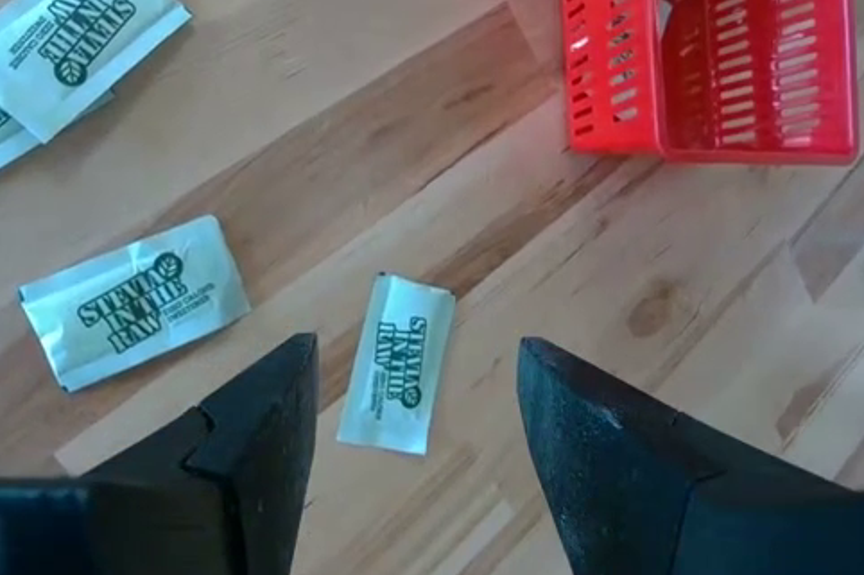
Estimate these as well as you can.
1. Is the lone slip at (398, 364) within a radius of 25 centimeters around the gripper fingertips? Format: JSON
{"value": true}
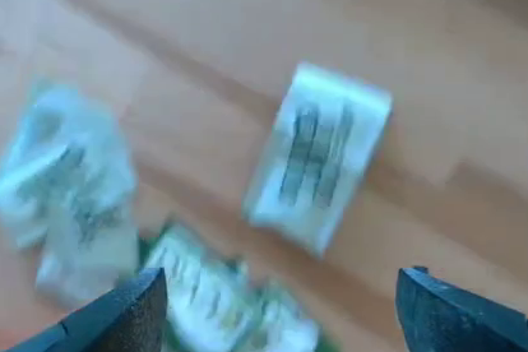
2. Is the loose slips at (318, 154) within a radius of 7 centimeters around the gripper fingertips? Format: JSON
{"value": true}
